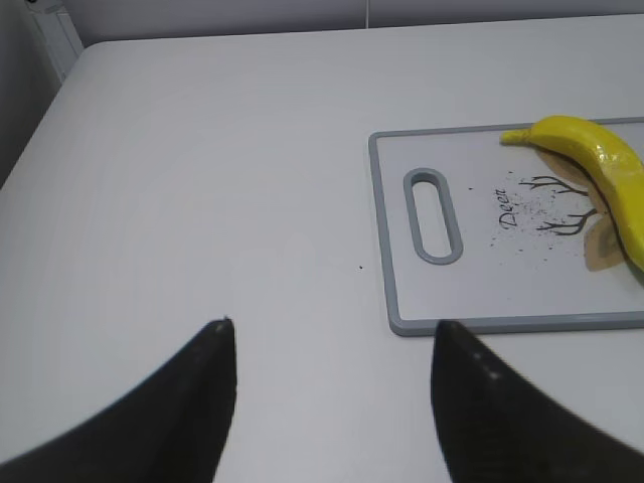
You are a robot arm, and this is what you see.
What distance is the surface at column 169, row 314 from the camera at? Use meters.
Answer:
Roughly 0.386 meters.
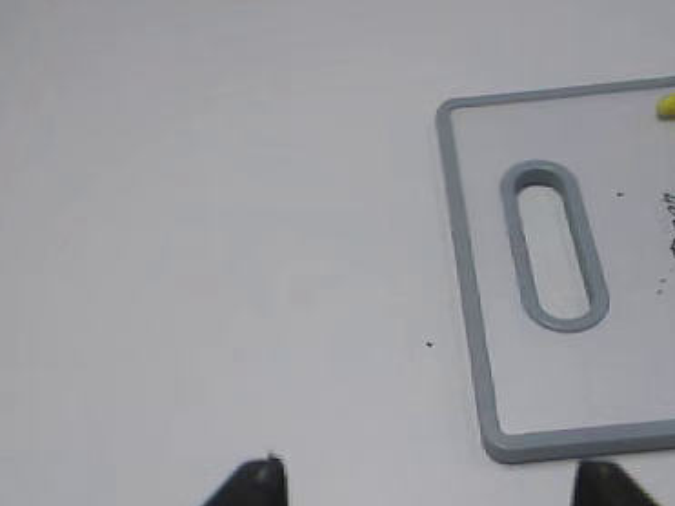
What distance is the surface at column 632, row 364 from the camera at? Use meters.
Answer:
Roughly 0.377 meters.
